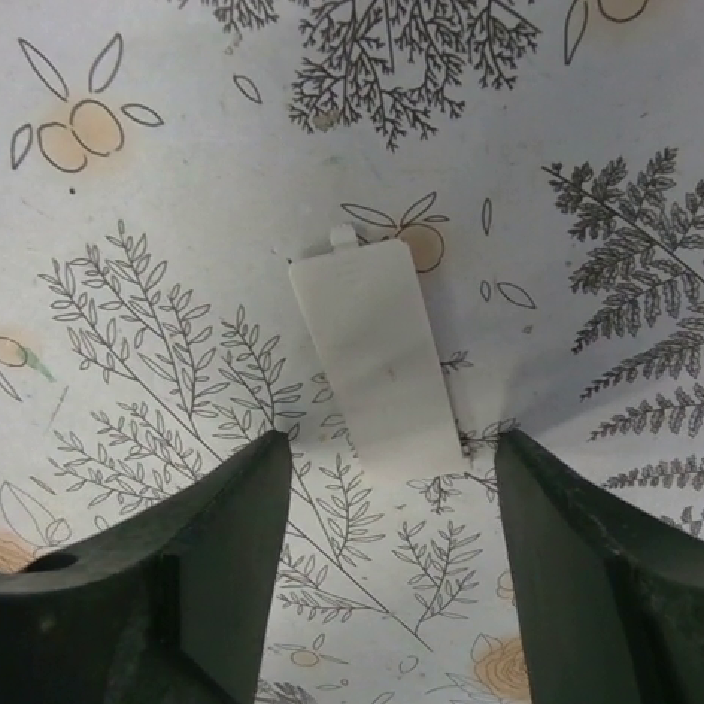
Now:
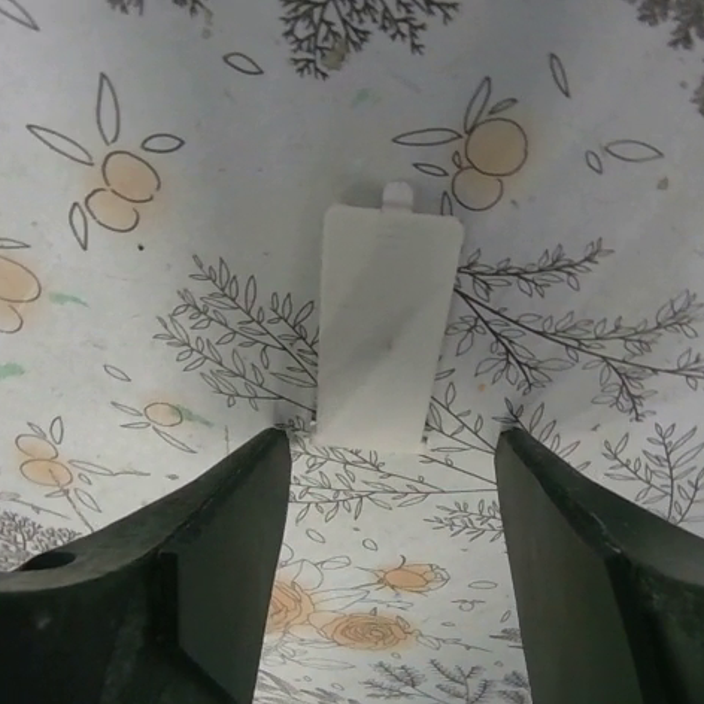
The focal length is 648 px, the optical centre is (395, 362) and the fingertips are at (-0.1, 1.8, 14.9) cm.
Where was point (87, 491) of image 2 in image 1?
out of view
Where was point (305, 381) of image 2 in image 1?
[166, 372]
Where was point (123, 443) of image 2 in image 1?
out of view
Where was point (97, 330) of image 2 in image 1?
out of view
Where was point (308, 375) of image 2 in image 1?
[172, 368]
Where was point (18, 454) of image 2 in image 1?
out of view
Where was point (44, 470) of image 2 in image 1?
out of view
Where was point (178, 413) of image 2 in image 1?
[23, 356]
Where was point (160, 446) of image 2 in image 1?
out of view
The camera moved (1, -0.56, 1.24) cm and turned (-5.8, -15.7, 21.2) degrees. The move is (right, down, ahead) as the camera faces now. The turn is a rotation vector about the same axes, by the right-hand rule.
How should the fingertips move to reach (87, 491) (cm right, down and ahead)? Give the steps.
Same point in image 1: out of view, so can't triangulate
Depth by eye ≈ 16.7 cm
Right of the camera = (x - centre x) · depth / focal length = (87 - 395) · 16.7 / 648 = -7.9 cm
Down from the camera = (y - centre y) · depth / focal length = (491 - 362) · 16.7 / 648 = 3.3 cm
From the fingertips = (right, down, depth) - fingertips = (-7.9, 3.3, 16.7) - (-0.1, 1.8, 14.9) = (-7.8, 1.5, 1.8) cm
Between the fingers? no
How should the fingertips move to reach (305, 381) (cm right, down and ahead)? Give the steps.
Same point in image 1: (166, 372)
Lens distortion: small
Without the rotation = (166, 372) rotated by (5.8, 15.7, -21.2) degrees = (355, 355)
Parallax in x = 355 - 305 = 50 px
Pixels from centre = 355 - 395 = -40 px
Depth = (focal length · move right - pixels from centre · move ahead) / parallax = (648 · 1 - (-40) · 1.24) / 50 = (648 - (-49.6)) / 50 = 697.6 / 50 = 14.0 cm
Right of the camera = (x - centre x) · depth / focal length = (305 - 395) · 14.0 / 648 = -1.9 cm
Down from the camera = (y - centre y) · depth / focal length = (381 - 362) · 14.0 / 648 = 0.4 cm
From the fingertips = (right, down, depth) - fingertips = (-1.9, 0.4, 14.0) - (-0.1, 1.8, 14.9) = (-1.8, -1.4, -0.9) cm
Between the fingers? maybe
